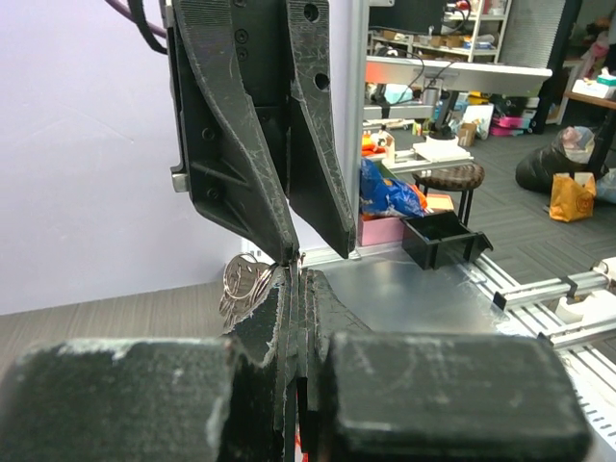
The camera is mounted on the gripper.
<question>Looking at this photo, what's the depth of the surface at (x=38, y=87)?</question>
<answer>0.600 m.</answer>
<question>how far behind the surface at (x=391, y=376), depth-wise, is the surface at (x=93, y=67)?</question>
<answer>0.577 m.</answer>
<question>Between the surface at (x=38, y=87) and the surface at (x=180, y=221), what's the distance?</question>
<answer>0.322 m.</answer>
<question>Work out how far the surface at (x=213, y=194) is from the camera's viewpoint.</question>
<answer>0.192 m.</answer>
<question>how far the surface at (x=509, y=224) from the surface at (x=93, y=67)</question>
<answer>2.708 m.</answer>
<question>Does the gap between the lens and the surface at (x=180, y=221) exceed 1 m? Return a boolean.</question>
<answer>False</answer>
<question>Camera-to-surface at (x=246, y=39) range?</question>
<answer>0.176 m.</answer>
